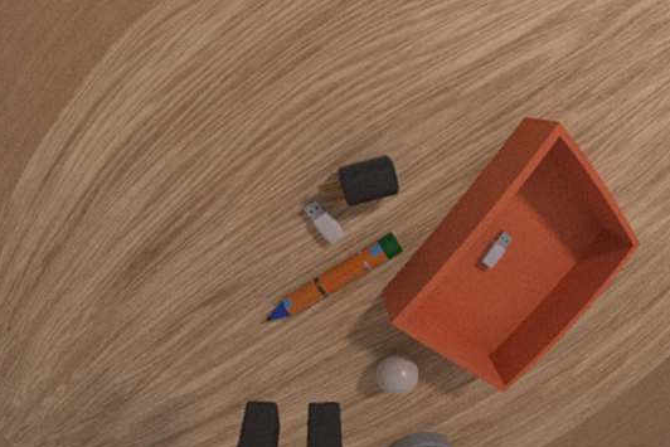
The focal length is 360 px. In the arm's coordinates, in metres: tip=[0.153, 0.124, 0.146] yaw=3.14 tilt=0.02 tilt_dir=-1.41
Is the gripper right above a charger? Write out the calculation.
Charger: pixel (364, 181)
Going straight down, the gripper lands at: (311, 223)
Error right in the image ≈ 0.038 m
Error up in the image ≈ 0.040 m
Image right, in the arm's axes = (cos(yaw), sin(yaw)) = (cos(3.14), sin(3.14)) = (-1.000, 0.002)
Image up, in the arm's axes = (-sin(yaw), cos(yaw)) = (-0.002, -1.000)
Move = error right × image right + error up × image up = 0.038 × (-1.000, 0.002) + 0.040 × (-0.002, -1.000) = (-0.038, -0.040) m
New position = tip + move = (0.153, 0.124) + (-0.038, -0.040) = (0.115, 0.084) m
Length of the move = √((-0.038)² + (-0.040)²) = 0.055 m
Lined up (within 0.02 m)? 0.055 ≥ 0.02, so no
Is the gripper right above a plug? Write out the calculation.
Plug: pixel (324, 222)
Going straight down, the gripper lands at: (311, 223)
Error right in the image ≈ 0.011 m
Error up in the image ≈ 0.005 m
Image right, in the arm's axes = (cos(yaw), sin(yaw)) = (cos(3.14), sin(3.14)) = (-1.000, 0.002)
Image up, in the arm's axes = (-sin(yaw), cos(yaw)) = (-0.002, -1.000)
Move = error right × image right + error up × image up = 0.011 × (-1.000, 0.002) + 0.005 × (-0.002, -1.000) = (-0.011, -0.005) m
New position = tip + move = (0.153, 0.124) + (-0.011, -0.005) = (0.142, 0.119) m
Length of the move = √((-0.011)² + (-0.005)²) = 0.012 m
Lined up (within 0.02 m)? 0.012 < 0.02, so yes
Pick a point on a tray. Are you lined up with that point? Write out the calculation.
Tray: pixel (533, 267)
Going straight down, the gripper lands at: (311, 223)
Error right in the image ≈ 0.205 m
Error up in the image ≈ -0.038 m
Image right, in the arm's axes = (cos(yaw), sin(yaw)) = (cos(3.14), sin(3.14)) = (-1.000, 0.002)
Image up, in the arm's axes = (-sin(yaw), cos(yaw)) = (-0.002, -1.000)
Move = error right × image right + error up × image up = 0.205 × (-1.000, 0.002) + (-0.038) × (-0.002, -1.000) = (-0.205, 0.038) m
New position = tip + move = (0.153, 0.124) + (-0.205, 0.038) = (-0.052, 0.162) m
Length of the move = √((-0.205)² + 0.038²) = 0.208 m
Lined up (within 0.02 m)? 0.208 ≥ 0.02, so no
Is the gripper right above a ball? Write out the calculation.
Ball: pixel (397, 374)
Going straight down, the gripper lands at: (311, 223)
Error right in the image ≈ 0.075 m
Error up in the image ≈ -0.128 m
Image right, in the arm's axes = (cos(yaw), sin(yaw)) = (cos(3.14), sin(3.14)) = (-1.000, 0.002)
Image up, in the arm's axes = (-sin(yaw), cos(yaw)) = (-0.002, -1.000)
Move = error right × image right + error up × image up = 0.075 × (-1.000, 0.002) + (-0.128) × (-0.002, -1.000) = (-0.075, 0.128) m
New position = tip + move = (0.153, 0.124) + (-0.075, 0.128) = (0.078, 0.252) m
Length of the move = √((-0.075)² + 0.128²) = 0.148 m
Lined up (within 0.02 m)? 0.148 ≥ 0.02, so no
